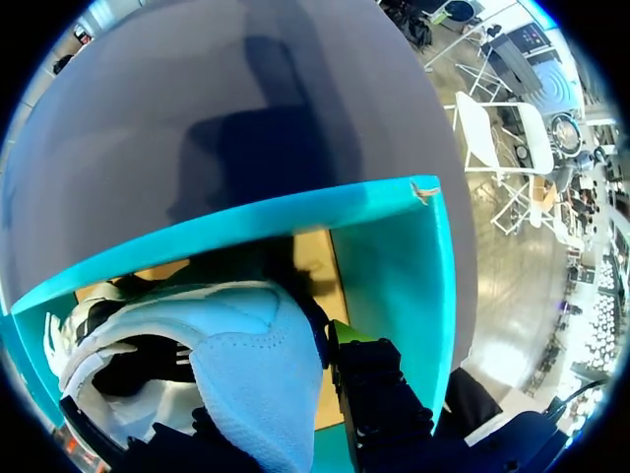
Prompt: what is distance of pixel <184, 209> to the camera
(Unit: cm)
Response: 17.0 centimetres

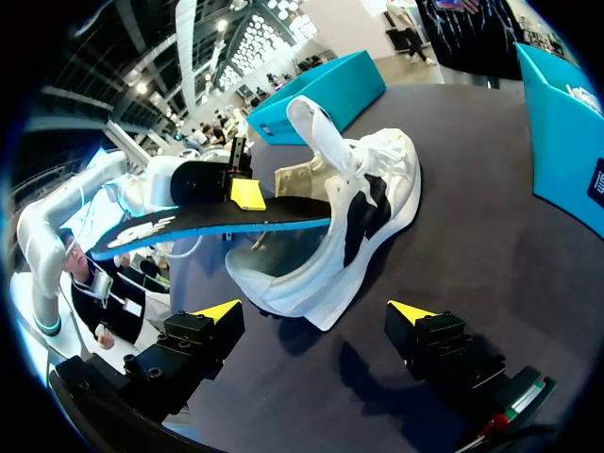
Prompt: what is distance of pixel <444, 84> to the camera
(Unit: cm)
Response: 32.5 centimetres

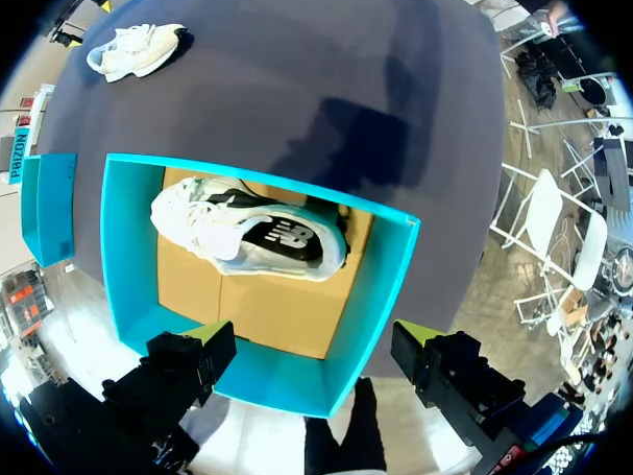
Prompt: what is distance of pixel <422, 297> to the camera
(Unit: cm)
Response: 35.3 centimetres

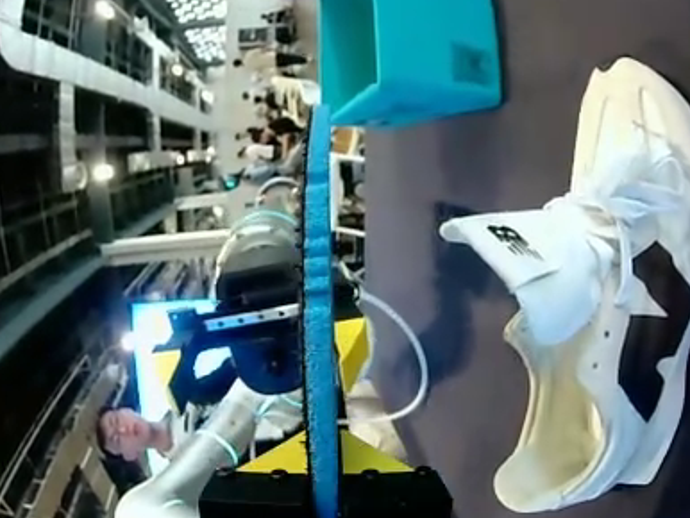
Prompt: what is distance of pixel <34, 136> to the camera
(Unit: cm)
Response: 415.0 centimetres

